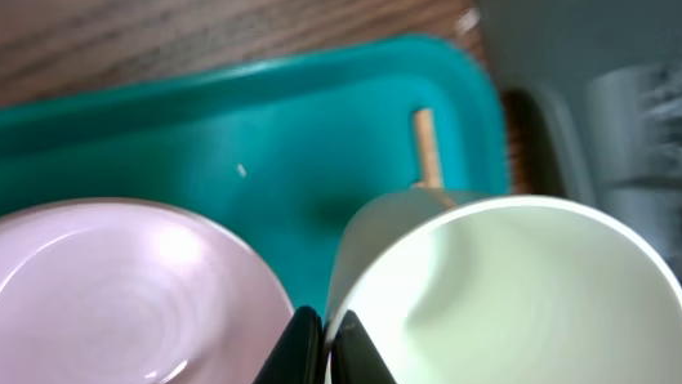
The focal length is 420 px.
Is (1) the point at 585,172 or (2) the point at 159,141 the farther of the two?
(1) the point at 585,172

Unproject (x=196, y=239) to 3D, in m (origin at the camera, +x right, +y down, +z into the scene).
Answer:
(-0.055, 0.018, 0.158)

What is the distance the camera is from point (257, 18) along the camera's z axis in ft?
0.550

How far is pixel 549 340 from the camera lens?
0.114 metres

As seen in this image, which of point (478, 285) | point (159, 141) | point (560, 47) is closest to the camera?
point (478, 285)

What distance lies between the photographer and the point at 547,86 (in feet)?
0.637

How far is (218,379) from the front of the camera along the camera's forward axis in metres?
0.174

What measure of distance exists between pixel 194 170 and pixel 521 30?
0.519ft

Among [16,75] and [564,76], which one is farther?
[564,76]

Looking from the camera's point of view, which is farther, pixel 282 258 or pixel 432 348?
pixel 282 258

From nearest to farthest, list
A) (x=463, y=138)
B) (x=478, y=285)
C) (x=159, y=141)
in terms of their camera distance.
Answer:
(x=478, y=285)
(x=159, y=141)
(x=463, y=138)

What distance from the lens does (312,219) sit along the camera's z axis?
0.190m

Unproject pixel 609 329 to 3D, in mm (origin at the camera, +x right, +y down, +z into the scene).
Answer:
(64, 33, 102)

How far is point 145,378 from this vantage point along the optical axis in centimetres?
16.6

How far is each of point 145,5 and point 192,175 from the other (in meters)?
0.066

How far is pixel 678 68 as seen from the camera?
0.486 ft

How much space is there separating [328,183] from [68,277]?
0.107 m

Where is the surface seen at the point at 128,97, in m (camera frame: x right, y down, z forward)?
(-0.074, -0.033, 0.141)

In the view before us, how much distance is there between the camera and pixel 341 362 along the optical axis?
0.069 m

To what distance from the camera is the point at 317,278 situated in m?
0.195

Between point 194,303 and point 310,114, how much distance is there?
92 mm

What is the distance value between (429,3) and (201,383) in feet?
0.654

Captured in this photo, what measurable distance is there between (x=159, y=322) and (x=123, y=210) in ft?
0.161
